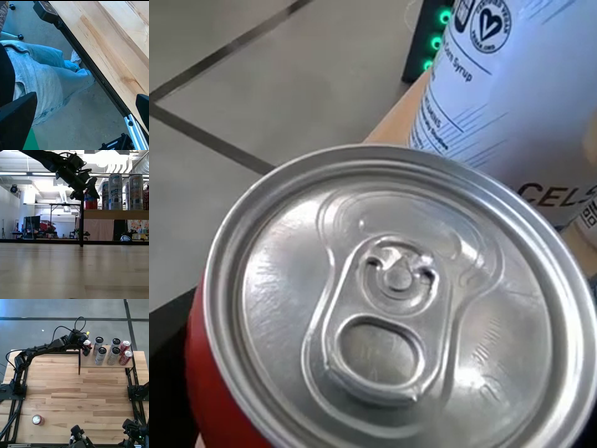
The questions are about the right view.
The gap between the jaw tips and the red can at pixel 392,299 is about 4.8 cm.
